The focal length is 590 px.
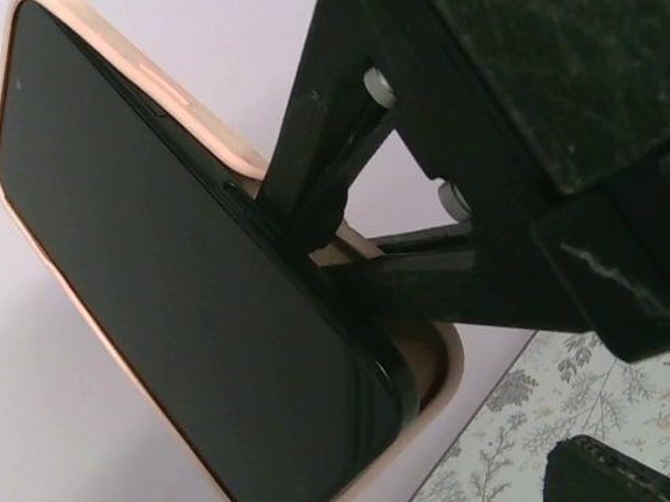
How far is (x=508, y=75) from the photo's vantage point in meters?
0.07

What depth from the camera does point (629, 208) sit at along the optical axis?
0.06 meters

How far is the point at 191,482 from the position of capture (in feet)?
1.41

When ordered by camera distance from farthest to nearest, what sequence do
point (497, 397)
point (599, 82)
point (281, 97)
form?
1. point (497, 397)
2. point (281, 97)
3. point (599, 82)

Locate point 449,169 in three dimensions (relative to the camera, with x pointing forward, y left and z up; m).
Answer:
(0.088, -0.016, 0.012)

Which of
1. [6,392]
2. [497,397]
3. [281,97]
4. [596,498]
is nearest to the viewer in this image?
[596,498]

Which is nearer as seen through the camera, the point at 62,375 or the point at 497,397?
the point at 62,375

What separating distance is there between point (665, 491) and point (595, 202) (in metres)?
0.04

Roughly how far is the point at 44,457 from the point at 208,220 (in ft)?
1.03

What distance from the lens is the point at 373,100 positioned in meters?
0.10

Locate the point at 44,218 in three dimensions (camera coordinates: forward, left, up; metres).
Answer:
(0.173, 0.090, 0.010)

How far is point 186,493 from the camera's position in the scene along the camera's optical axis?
1.399ft

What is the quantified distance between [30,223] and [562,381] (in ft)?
1.82

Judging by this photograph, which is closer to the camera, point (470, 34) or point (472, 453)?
point (470, 34)

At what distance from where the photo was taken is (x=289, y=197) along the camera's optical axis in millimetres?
119

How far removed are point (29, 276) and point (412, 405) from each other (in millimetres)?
313

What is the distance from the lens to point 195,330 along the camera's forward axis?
14.1 cm

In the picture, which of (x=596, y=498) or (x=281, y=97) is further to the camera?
(x=281, y=97)

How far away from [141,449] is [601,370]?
1.435 ft

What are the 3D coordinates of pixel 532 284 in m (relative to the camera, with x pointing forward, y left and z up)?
(0.085, -0.027, -0.005)

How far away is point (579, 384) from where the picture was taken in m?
0.60

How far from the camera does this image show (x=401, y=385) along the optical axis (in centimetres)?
11.4
